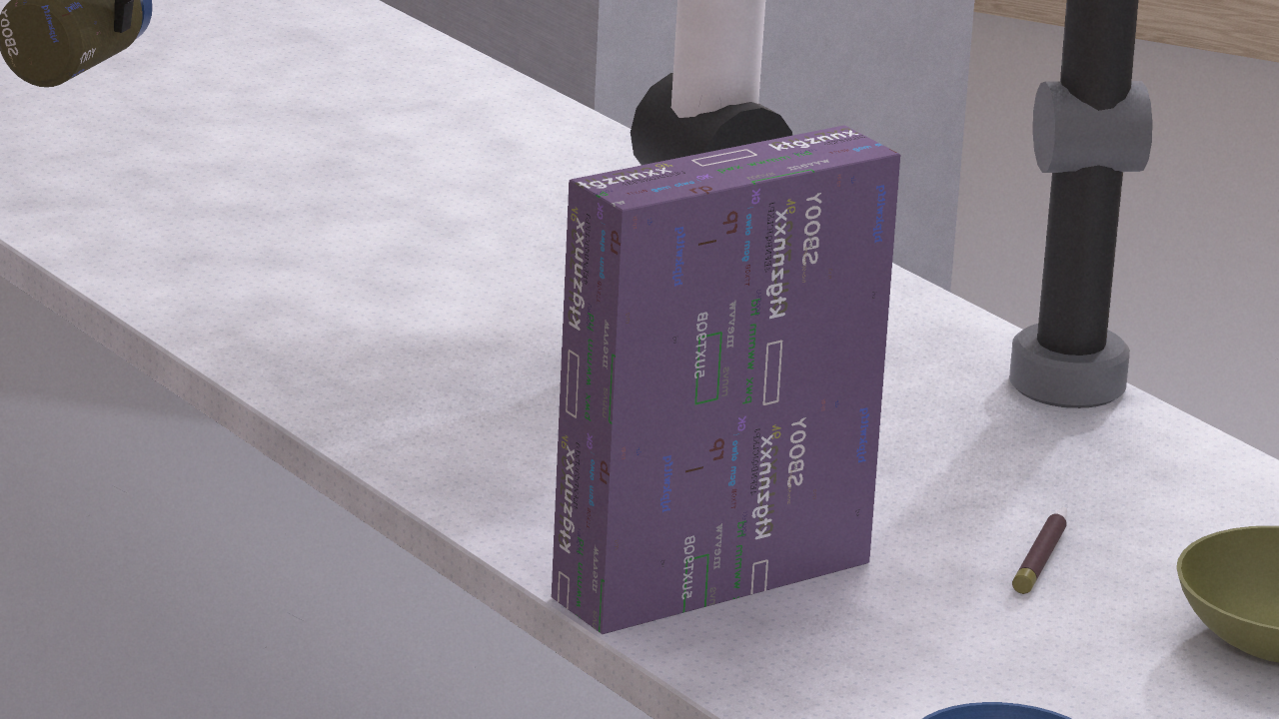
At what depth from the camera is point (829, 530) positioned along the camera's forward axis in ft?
8.808

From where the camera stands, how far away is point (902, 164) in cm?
446.6

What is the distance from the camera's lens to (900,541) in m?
2.748

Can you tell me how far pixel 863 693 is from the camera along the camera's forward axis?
2.550 meters

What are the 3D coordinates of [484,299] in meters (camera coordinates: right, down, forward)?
(-0.115, -0.045, 3.095)

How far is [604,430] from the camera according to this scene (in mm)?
2556

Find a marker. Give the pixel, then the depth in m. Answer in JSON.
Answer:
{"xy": [1040, 551], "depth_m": 2.714}

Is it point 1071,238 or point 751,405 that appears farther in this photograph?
point 1071,238

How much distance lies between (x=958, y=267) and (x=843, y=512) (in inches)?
87.82

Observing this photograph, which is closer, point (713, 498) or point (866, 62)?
point (713, 498)

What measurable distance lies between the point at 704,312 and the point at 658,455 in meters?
0.095

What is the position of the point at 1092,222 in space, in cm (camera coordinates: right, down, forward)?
(31.7, -9.6, 291.9)

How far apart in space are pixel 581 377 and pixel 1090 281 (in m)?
0.517

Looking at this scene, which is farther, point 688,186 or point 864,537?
point 864,537

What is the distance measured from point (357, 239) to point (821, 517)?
64.4 cm

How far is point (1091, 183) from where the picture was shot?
2.908 metres

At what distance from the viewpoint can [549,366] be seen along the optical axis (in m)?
2.985

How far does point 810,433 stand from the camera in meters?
2.644
